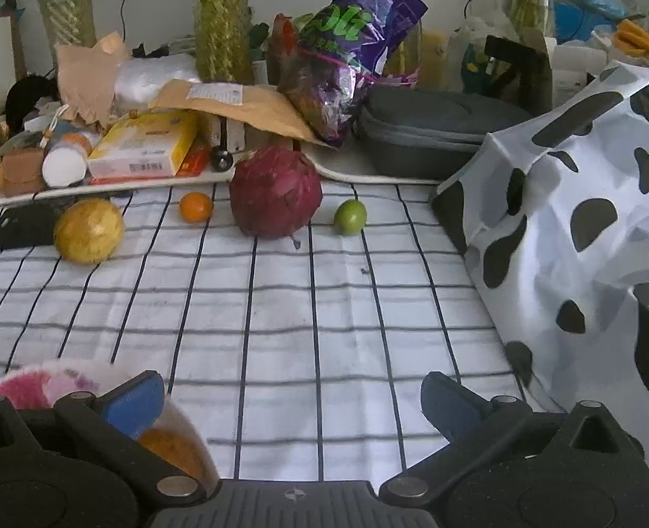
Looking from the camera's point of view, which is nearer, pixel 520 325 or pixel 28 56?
pixel 520 325

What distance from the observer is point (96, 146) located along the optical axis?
40.3 cm

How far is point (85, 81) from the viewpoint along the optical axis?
0.374m

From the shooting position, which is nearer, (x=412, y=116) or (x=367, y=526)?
(x=367, y=526)

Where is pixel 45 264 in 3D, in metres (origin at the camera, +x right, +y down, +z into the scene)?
(-0.256, -0.002, 0.296)

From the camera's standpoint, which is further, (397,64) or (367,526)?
(397,64)

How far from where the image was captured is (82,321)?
0.832ft

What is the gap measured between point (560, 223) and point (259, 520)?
0.954 feet

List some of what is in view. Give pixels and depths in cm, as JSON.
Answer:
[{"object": "plate", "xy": [36, 376], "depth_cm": 18.6}, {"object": "yellow fruit", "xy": [88, 230], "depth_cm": 27.2}]

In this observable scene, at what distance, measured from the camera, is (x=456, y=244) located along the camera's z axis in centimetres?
33.2

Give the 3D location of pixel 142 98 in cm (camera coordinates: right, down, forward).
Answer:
(-22.4, -21.1, 42.5)

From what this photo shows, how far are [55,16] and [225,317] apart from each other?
19.30 inches

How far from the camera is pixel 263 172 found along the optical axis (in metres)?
0.291

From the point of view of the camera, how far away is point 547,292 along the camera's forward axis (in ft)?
0.819

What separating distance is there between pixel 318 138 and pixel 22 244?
12.97 inches

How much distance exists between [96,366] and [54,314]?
0.337 feet

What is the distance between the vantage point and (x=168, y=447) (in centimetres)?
15.4

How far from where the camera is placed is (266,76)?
721mm
